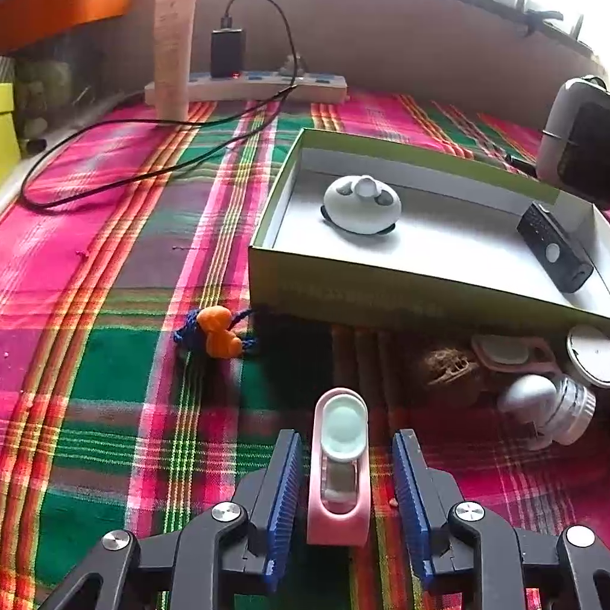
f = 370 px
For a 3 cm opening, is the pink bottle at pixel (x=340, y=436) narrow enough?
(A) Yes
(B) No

(A)

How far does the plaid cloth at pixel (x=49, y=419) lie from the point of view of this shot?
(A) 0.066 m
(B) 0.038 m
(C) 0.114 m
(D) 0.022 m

(C)

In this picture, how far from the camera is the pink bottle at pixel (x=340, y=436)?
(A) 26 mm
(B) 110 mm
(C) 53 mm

(B)

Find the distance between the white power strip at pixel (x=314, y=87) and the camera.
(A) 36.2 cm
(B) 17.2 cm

(A)

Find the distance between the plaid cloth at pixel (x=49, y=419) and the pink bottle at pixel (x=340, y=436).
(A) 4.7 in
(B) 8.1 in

(A)

